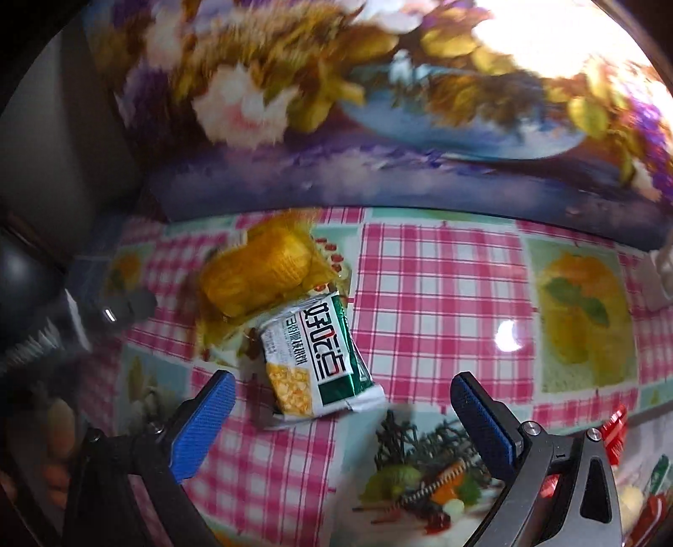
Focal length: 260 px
Query: Which has the lower depth value, the surface at 382,451 or the surface at 452,304? Tell me briefly.
Result: I'd say the surface at 382,451.
Query: In this photo, does the surface at 194,248 lie less than 30 cm from the point the shot was taken from? Answer yes or no.
Result: Yes.
Query: The surface at 202,140 — depth? Round it. Tell me briefly.
Result: The surface at 202,140 sits about 16 cm away.
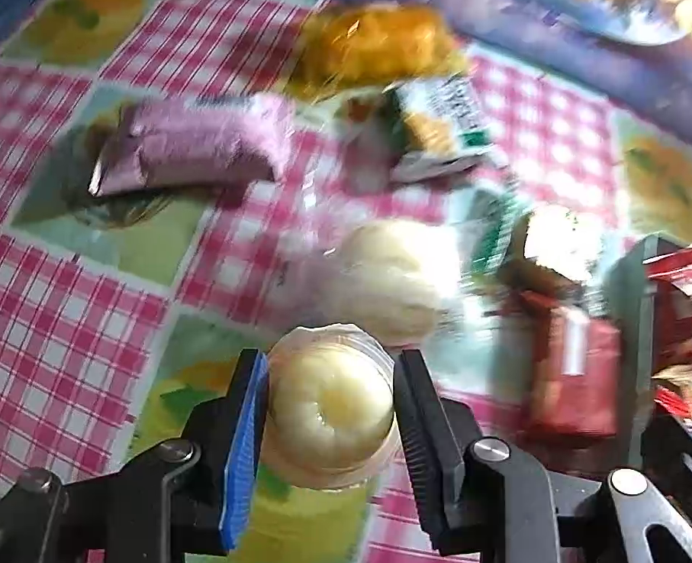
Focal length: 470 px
Query: Which has the lower depth value, the surface at 15,254 or the surface at 388,28? Tell me briefly.
Result: I'd say the surface at 15,254.
Query: In this photo, does the surface at 671,68 lie less than 20 cm from the point the shot was taken from? Answer yes or no.
Result: No.
Query: The surface at 270,85 — depth? Round it. Tell me briefly.
Result: The surface at 270,85 sits about 28 cm away.
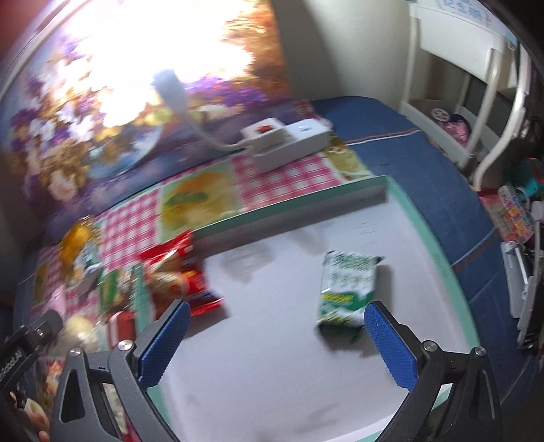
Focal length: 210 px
Query: Which has the lower depth value, the surface at 339,109 or the surface at 337,239? Tell me briefly.
Result: I'd say the surface at 337,239.
Query: In this photo, does the surface at 349,69 lie less than 20 cm from the point the shot was taken from? Answer yes or no.
Result: No.
Query: The surface at 267,288 — depth? Round it. Tell me briefly.
Result: The surface at 267,288 sits about 19 cm away.
